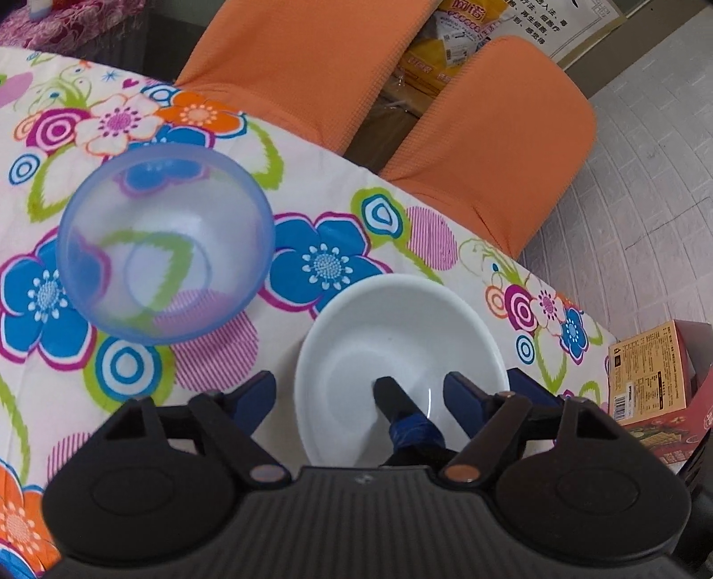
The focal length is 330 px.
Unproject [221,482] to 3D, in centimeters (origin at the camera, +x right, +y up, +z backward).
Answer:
(-2.9, -3.6, -5.3)

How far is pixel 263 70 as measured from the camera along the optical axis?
500 mm

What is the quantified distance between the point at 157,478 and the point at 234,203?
5.24 inches

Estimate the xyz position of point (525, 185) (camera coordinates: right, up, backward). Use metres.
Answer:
(0.344, 0.244, -0.643)

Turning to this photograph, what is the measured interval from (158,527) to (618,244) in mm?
847

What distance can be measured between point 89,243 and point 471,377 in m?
0.225

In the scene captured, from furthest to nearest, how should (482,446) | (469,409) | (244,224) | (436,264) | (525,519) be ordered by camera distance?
(436,264) > (244,224) > (469,409) > (482,446) > (525,519)

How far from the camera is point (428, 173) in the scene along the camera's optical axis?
641 millimetres

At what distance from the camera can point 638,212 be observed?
562 mm

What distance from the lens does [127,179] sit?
128 millimetres

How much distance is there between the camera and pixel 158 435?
0.219 feet

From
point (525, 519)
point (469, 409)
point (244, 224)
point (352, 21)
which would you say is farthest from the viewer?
point (352, 21)

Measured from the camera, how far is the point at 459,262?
10.34 inches

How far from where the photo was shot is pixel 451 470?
0.062 m

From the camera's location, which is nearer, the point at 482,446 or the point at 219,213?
the point at 482,446

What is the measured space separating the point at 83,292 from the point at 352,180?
0.195 meters

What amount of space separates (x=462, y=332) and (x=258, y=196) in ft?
0.416

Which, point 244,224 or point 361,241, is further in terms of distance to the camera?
point 361,241

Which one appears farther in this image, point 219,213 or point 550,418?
point 219,213

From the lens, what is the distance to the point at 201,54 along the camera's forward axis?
45.4 centimetres

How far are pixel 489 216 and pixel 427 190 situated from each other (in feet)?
0.509

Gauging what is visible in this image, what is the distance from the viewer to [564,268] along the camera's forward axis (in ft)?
2.432

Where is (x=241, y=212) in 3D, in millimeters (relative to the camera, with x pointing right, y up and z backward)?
(-61, 41, -149)
